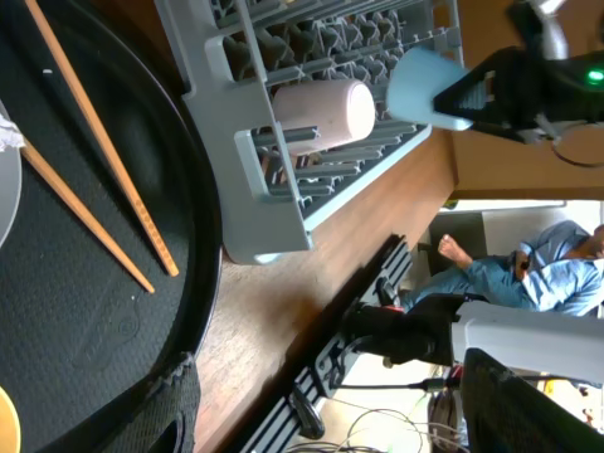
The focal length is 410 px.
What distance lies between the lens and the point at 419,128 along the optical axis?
0.70 m

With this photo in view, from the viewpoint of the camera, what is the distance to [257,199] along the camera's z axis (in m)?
0.36

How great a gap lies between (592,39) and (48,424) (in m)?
0.87

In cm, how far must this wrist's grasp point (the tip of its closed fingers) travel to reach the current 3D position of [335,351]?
44.1

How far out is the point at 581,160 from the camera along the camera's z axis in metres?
0.78

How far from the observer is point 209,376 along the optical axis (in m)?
0.40

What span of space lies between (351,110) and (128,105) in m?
0.19

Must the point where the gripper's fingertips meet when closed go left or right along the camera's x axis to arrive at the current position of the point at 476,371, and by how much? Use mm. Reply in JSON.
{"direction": "right", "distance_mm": 30}

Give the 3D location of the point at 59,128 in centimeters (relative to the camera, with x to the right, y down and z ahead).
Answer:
(-16.6, -6.7, 29.3)

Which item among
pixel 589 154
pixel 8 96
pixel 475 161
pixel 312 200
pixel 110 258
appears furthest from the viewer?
pixel 475 161

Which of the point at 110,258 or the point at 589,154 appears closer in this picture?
the point at 110,258

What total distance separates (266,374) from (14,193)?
305 mm

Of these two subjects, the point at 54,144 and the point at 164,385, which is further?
the point at 54,144

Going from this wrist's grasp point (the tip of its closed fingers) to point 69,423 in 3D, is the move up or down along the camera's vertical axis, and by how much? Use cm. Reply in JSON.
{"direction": "down", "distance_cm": 10.7}

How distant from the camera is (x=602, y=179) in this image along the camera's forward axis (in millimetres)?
776

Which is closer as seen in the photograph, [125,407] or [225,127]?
[125,407]

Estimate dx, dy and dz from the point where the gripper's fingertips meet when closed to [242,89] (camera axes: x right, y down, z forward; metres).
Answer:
(-0.052, -0.138, 0.222)

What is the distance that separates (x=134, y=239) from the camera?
0.34m

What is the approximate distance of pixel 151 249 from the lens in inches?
13.71

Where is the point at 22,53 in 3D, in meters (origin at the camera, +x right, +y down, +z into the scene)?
(-0.179, -0.111, 0.275)

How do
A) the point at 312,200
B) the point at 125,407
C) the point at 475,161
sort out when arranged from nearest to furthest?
the point at 125,407 < the point at 312,200 < the point at 475,161

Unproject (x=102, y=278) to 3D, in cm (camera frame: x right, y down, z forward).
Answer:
(-14.9, 3.9, 31.8)

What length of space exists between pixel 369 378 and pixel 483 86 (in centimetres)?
41.7

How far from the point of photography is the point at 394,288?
652mm

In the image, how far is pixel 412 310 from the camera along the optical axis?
0.50m

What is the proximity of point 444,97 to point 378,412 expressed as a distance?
0.46m

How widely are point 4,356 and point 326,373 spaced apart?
331 mm
